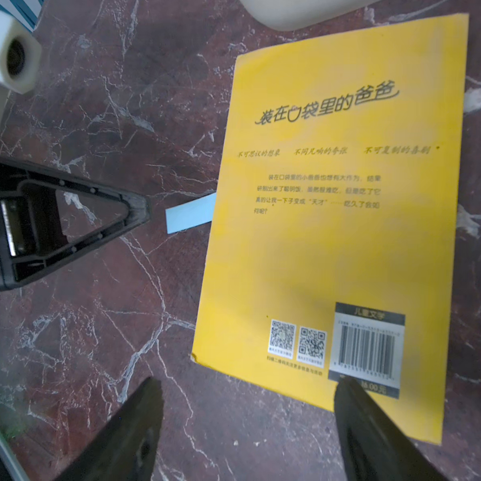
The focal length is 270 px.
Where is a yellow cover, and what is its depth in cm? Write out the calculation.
Pixel: (327, 293)
Edges: (316, 405), (340, 33)
Size in the image = sqrt((340 - 316)**2 + (405 - 33)**2) = 373 px
True size ~ 20.9 cm
Distance from the camera = focal length * true size / size in the image = 270 * 20.9 / 373 = 15.1 cm
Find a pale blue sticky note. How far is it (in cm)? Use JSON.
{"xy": [190, 214], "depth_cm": 22.4}
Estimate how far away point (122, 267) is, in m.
0.249
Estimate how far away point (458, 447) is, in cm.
13.4
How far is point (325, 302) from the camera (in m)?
0.153
